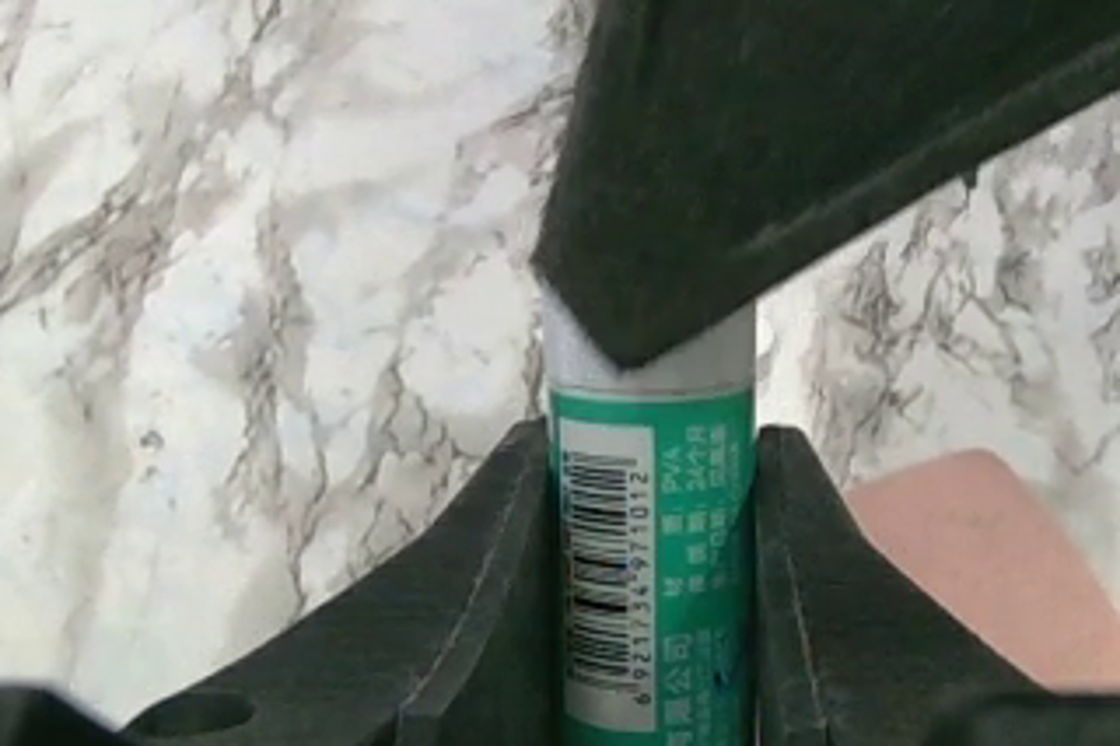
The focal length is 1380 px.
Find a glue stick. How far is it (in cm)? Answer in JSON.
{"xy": [649, 443], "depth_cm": 11.9}
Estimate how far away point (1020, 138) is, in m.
0.103
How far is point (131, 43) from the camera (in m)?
0.543
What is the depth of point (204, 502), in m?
0.441
